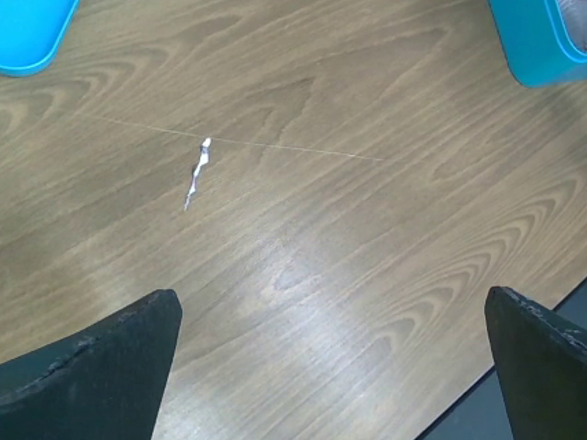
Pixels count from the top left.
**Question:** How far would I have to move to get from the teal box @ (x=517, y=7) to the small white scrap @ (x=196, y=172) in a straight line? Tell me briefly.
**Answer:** Close to 301mm.

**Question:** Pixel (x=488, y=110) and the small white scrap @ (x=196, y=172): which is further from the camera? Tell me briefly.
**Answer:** Pixel (x=488, y=110) sits farther back.

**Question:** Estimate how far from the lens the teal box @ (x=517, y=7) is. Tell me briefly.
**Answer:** The teal box @ (x=517, y=7) sits about 434mm away.

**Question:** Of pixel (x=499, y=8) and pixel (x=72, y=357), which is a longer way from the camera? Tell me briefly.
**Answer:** The farther one is pixel (x=499, y=8).

